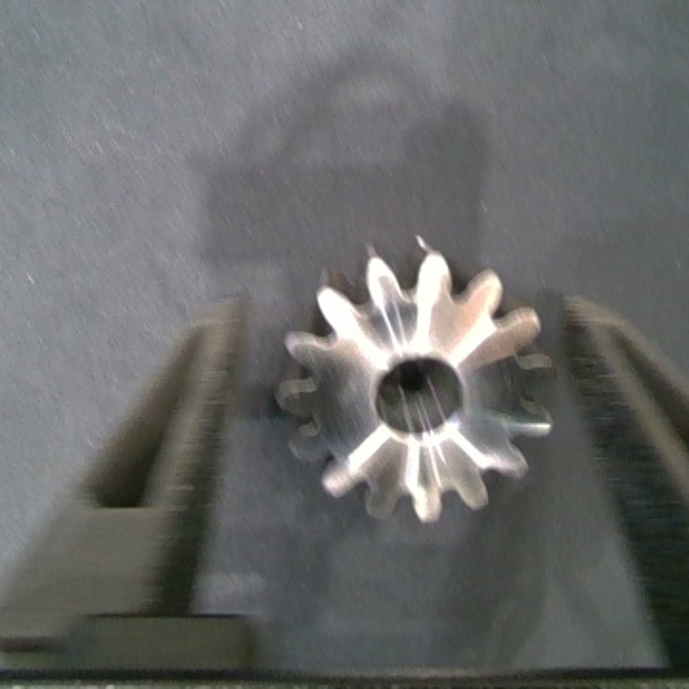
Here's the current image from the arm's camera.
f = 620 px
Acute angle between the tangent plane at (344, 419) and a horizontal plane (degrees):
15
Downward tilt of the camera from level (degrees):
74
